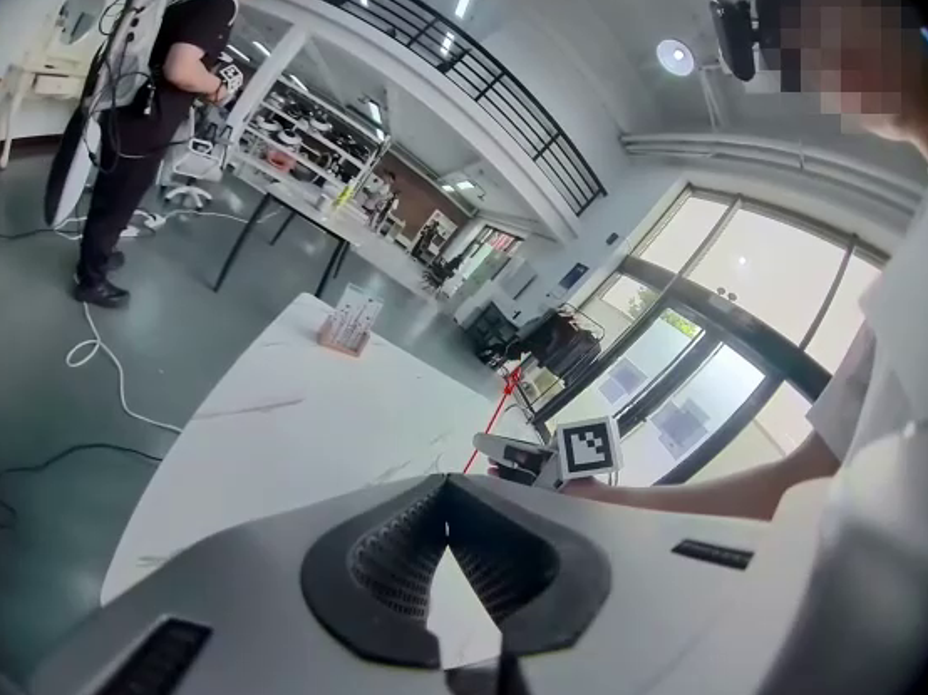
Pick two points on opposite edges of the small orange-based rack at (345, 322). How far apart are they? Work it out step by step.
True span ≈ 9.2 cm
Edges: (332, 312), (371, 327)
Apparent span = √((371 - 332)² + (327 - 312)²) = 42 px
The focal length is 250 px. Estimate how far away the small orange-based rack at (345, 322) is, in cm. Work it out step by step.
Distance = focal length × true span / apparent span = 250 × 9.2 / 42 = 54.8 cm
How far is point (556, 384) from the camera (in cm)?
343.2
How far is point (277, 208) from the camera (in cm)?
298.4
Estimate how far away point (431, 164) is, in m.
5.213
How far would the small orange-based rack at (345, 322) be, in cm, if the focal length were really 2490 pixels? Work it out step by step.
Distance = focal length × true span / apparent span = 2490 × 9.2 / 42 = 545.4 cm
